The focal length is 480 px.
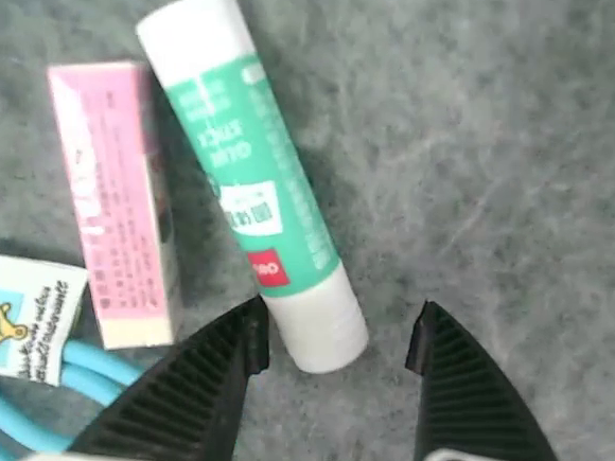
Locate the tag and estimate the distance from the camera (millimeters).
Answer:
(13,314), 108 millimeters

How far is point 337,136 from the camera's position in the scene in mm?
111

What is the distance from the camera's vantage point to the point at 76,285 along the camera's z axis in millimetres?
110

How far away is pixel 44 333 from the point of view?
0.11 m

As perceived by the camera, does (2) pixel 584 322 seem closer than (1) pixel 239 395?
No

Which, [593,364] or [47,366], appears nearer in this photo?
[47,366]

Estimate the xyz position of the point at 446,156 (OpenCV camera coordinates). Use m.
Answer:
(0.034, -0.018, 0.116)

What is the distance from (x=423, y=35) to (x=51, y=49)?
7.9 cm

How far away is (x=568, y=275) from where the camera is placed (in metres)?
0.13

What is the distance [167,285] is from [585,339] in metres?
0.11

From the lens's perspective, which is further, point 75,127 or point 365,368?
point 365,368

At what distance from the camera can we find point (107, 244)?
3.83 inches

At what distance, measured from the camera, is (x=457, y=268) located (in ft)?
0.41

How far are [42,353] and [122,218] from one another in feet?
0.13

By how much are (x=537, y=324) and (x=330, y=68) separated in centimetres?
8.8

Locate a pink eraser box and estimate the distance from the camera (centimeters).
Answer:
(120, 196), 9.5 centimeters

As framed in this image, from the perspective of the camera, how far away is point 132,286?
10.1cm

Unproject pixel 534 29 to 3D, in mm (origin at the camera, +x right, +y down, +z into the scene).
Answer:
(52, -46, 110)

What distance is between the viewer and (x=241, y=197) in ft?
0.31
